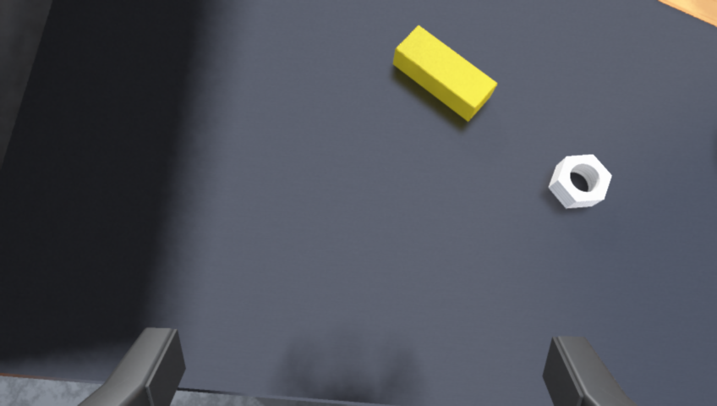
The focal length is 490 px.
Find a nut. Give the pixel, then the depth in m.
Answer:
(590, 174), 0.341 m

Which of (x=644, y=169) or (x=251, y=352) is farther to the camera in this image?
(x=644, y=169)

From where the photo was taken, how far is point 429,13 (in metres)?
0.385

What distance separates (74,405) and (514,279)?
1068mm

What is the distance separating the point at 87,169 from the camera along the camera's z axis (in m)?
0.342

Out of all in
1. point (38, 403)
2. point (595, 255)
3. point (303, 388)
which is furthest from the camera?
point (38, 403)

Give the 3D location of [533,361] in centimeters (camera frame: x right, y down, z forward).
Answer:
(11.2, 10.1, 31.2)

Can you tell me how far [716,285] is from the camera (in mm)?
329

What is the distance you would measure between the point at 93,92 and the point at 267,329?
21.6 centimetres

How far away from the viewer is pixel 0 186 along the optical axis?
337 mm

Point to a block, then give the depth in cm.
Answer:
(443, 73), 34.6 cm

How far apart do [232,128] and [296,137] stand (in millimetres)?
47

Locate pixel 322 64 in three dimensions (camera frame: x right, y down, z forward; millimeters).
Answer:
(-27, -104, 370)

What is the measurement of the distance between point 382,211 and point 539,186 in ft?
0.371

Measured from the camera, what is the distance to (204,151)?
34.8 cm

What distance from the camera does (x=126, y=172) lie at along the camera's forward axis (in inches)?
13.47

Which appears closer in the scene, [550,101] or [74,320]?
[74,320]

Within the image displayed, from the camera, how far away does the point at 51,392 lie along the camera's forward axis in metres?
1.043

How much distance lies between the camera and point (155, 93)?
1.181 feet
